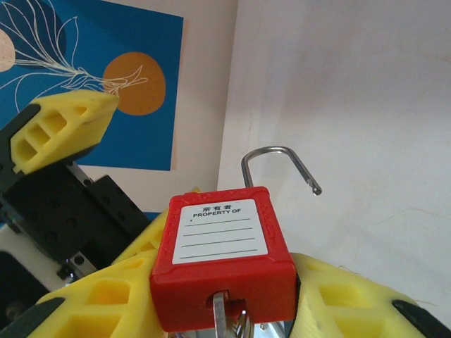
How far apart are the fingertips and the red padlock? About 1.7 centimeters
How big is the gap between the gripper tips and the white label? About 1.6 centimeters
